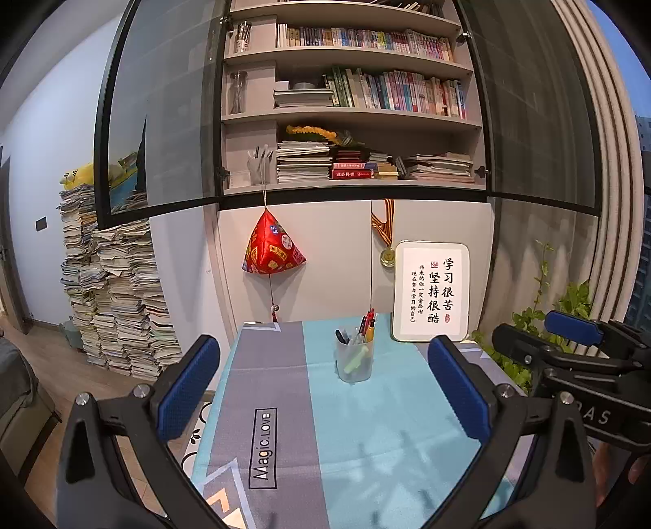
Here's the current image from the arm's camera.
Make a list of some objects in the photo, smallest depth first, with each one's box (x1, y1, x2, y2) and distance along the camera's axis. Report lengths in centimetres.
1. translucent pen holder: [335, 340, 374, 383]; 42.9 cm
2. white framed sign: [392, 241, 470, 342]; 55.6 cm
3. stack of papers: [274, 88, 333, 108]; 72.8 cm
4. book: [331, 169, 374, 180]; 78.8 cm
5. stack of papers: [276, 141, 332, 183]; 80.2 cm
6. gold medal: [380, 247, 395, 268]; 85.1 cm
7. stack of papers: [404, 153, 474, 183]; 89.9 cm

